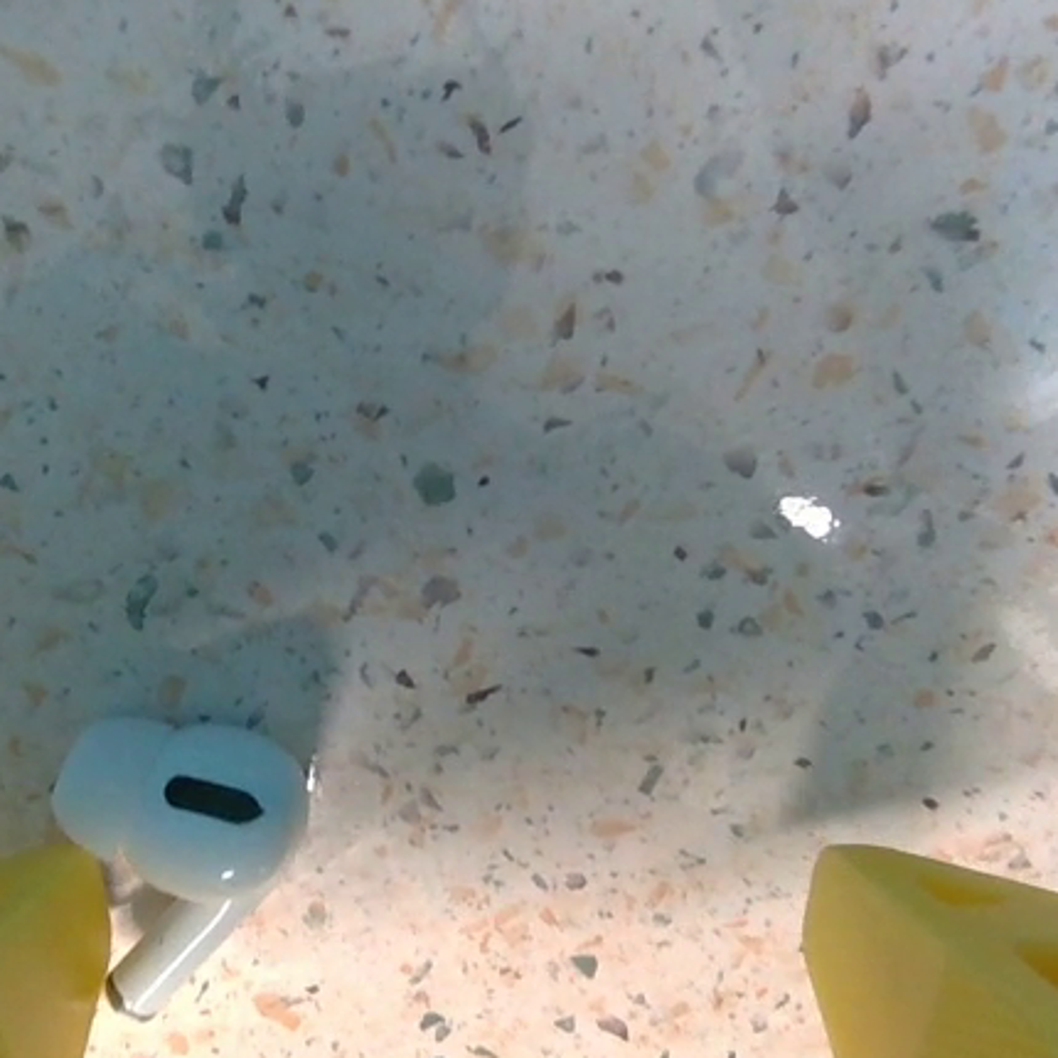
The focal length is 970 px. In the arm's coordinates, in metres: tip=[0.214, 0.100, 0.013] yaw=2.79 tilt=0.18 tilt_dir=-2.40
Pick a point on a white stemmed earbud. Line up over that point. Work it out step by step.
White stemmed earbud: pixel (200, 805)
Where the gripper would land: (450, 859)
Offset right in the picture ≈ -0.022 m
Offset up in the picture ≈ 0.015 m
Picture right, in the arm's axes = (cos(yaw), sin(yaw)) = (cos(2.79), sin(2.79)) = (-0.939, 0.344)
Picture up, in the arm's axes = (-sin(yaw), cos(yaw)) = (-0.344, -0.939)
Move = offset right × picture right + offset up × picture up = -0.022 × (-0.939, 0.344) + 0.015 × (-0.344, -0.939) = (0.015, -0.022) m
Target = tip + move = (0.214, 0.100) + (0.015, -0.022) = (0.229, 0.078) m
Length of the move = √(0.015² + (-0.022)²) = 0.027 m
Lined up before the move (within 0.02 m)? 0.027 ≥ 0.02, so no
